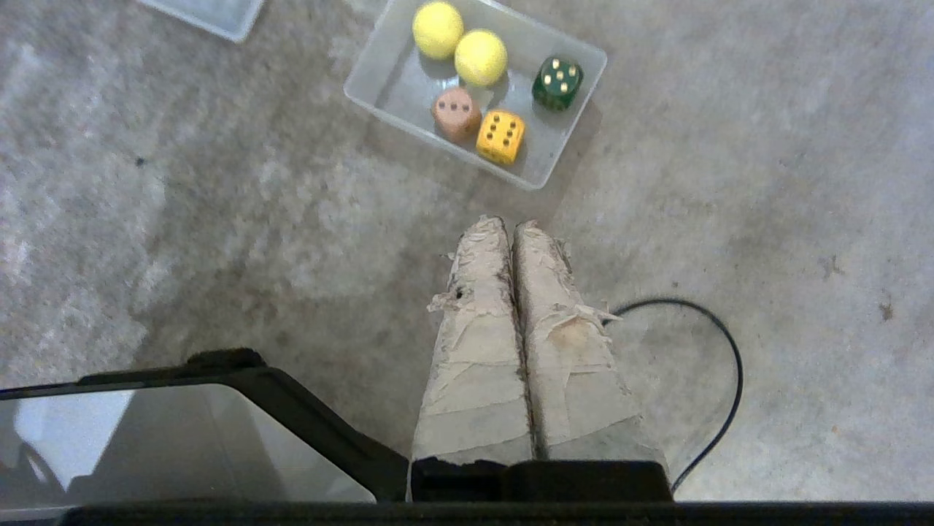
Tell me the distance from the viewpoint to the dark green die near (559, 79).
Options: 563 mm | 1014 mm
563 mm
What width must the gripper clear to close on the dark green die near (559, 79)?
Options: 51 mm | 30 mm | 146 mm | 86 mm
51 mm
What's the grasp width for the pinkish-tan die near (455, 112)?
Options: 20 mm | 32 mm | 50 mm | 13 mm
50 mm
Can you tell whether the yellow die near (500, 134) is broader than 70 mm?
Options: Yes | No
No
